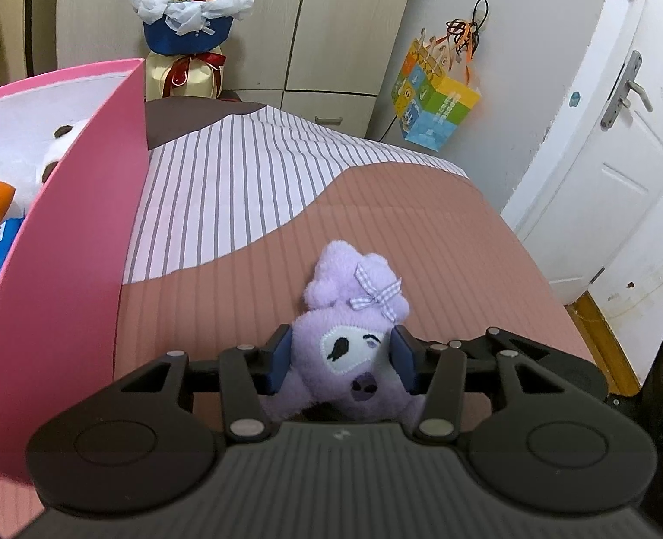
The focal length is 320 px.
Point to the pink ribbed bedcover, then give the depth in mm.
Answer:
(465, 251), 297 mm

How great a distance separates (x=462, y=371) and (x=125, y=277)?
0.210 m

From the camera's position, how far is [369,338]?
151mm

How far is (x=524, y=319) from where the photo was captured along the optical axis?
10.02 inches

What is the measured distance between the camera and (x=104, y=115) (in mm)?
130

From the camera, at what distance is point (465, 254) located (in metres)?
0.294

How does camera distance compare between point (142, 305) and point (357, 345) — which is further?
point (142, 305)

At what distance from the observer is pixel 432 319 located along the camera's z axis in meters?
0.231

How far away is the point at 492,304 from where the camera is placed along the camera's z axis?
25.6cm

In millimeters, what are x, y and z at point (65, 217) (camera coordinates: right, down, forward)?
(-111, -20, 98)

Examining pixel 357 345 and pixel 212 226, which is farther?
pixel 212 226

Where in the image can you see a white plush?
(55, 152)

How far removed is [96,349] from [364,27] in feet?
3.525

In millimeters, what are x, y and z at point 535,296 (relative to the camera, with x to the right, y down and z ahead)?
(208, 29, 282)

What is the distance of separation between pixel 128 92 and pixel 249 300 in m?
0.173

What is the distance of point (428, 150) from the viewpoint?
2.810 feet

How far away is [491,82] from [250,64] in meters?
0.667

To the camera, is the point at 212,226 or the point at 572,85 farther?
the point at 572,85

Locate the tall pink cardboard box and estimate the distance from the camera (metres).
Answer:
(77, 251), 0.112 metres

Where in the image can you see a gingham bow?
(381, 297)

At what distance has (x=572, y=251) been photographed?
0.884 meters
